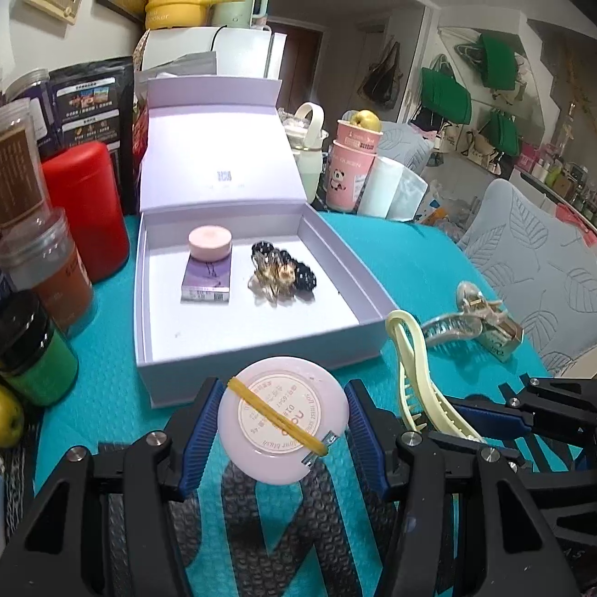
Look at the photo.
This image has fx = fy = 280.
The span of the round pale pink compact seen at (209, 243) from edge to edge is 0.047 m.
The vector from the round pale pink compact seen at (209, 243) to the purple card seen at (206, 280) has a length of 0.044 m.
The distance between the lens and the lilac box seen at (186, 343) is 0.245 m.
